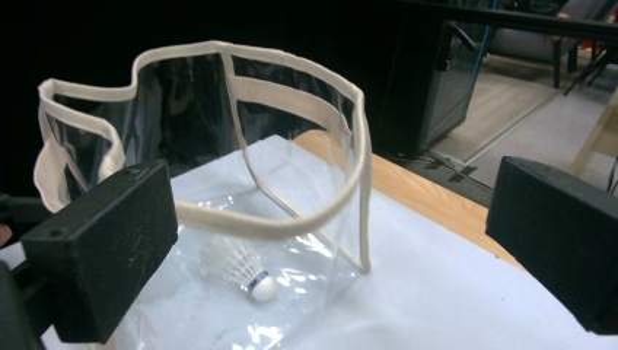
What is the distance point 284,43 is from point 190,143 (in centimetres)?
86.7

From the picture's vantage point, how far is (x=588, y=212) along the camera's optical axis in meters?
0.063

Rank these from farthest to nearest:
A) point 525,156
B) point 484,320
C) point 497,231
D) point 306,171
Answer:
point 525,156
point 306,171
point 484,320
point 497,231

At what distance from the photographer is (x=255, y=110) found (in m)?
0.372

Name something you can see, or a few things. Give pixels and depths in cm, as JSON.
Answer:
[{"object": "white shuttlecock", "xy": [238, 267], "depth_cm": 33.6}]

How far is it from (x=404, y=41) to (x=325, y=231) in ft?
3.670

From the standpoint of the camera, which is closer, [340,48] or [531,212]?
[531,212]

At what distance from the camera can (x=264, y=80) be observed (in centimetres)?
32.0

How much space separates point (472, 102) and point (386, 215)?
7.628 ft

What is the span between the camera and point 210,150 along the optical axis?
1.500ft

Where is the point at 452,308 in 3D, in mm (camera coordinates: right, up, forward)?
(140, -130, 306)

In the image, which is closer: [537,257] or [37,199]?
[537,257]

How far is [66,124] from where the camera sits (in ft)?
0.732

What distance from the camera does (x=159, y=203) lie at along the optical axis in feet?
0.270

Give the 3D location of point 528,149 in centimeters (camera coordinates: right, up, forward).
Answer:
(127.1, 14.6, 181.9)

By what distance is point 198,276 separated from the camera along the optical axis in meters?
0.345

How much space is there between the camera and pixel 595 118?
2117mm

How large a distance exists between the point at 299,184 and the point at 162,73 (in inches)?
9.02
